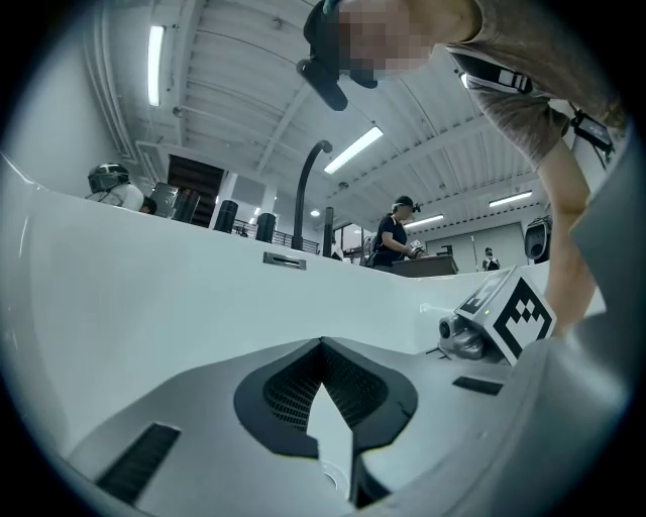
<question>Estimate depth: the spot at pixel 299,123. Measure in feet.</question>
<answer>6.3 feet</answer>
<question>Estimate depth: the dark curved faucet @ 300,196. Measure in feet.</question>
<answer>1.5 feet</answer>
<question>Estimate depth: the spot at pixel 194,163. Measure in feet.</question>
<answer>7.7 feet</answer>
